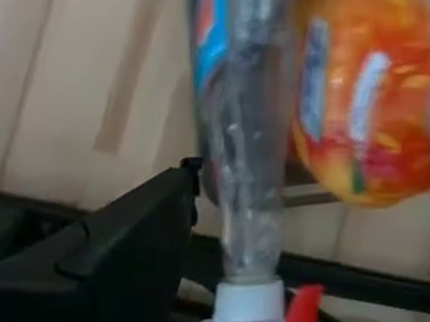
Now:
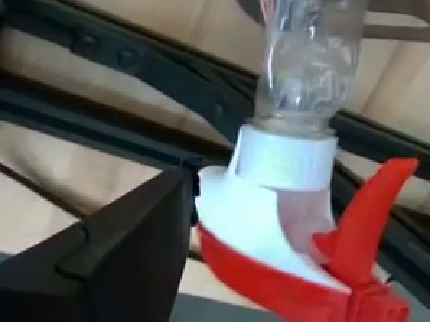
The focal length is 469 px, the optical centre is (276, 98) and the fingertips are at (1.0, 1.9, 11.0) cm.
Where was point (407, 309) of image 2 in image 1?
out of view
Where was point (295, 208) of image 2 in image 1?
out of view
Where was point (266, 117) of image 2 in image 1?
[232, 275]
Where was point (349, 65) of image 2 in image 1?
[277, 230]
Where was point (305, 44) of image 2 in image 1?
[247, 222]
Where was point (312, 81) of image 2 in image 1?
[256, 244]
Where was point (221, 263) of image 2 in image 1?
out of view
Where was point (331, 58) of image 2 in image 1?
[265, 228]
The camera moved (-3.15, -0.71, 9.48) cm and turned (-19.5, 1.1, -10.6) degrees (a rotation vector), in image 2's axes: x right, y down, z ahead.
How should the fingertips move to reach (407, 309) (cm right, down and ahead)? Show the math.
Match in image 1: out of view, so can't triangulate
Depth by eye ≈ 13.2 cm
Right of the camera = (x − centre x) × depth ÷ focal length = (407 − 276) × 13.2 ÷ 469 = 3.7 cm
Down from the camera = (y − centre y) × depth ÷ focal length = (309 − 98) × 13.2 ÷ 469 = 5.9 cm
From the fingertips = (right, down, depth) − fingertips = (3.7, 5.9, 13.2) − (1.0, 1.9, 11.0) = (2.7, 4.0, 2.2) cm
If I closed now, would that point be between the fingertips? no
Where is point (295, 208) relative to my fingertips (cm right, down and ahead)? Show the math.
Match in image 1: out of view, so can't triangulate
Depth by eye ≈ 14.3 cm
Right of the camera = (x − centre x) × depth ÷ focal length = (295 − 276) × 14.3 ÷ 469 = 0.6 cm
Down from the camera = (y − centre y) × depth ÷ focal length = (208 − 98) × 14.3 ÷ 469 = 3.4 cm
From the fingertips = (right, down, depth) − fingertips = (0.6, 3.4, 14.3) − (1.0, 1.9, 11.0) = (-0.4, 1.5, 3.3) cm
If I closed now, would that point be between the fingertips? no
